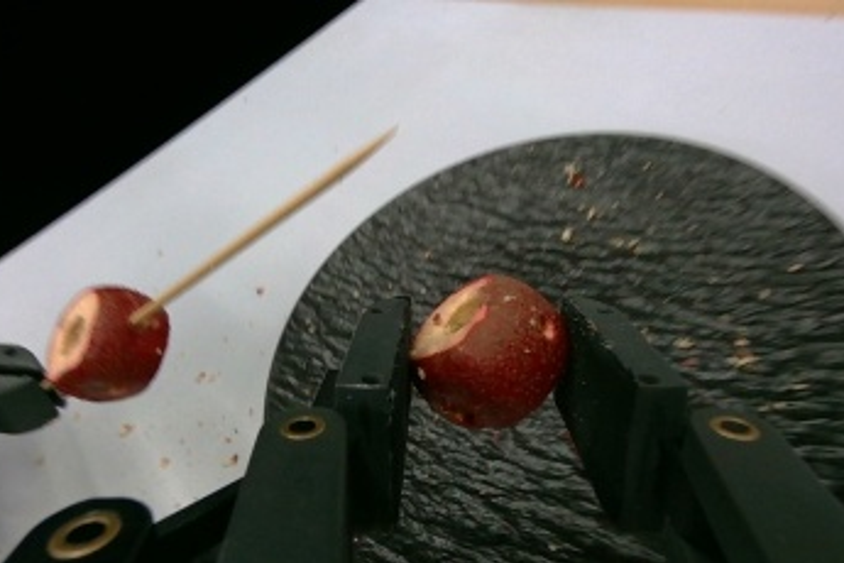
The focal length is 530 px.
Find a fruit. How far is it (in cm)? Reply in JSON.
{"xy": [490, 339], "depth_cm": 8.6}
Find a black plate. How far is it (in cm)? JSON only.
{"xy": [642, 223], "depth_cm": 21.1}
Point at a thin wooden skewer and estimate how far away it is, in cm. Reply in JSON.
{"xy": [365, 152], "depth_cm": 34.1}
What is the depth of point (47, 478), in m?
0.25
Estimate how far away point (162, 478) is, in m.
0.23
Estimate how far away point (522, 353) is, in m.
0.09
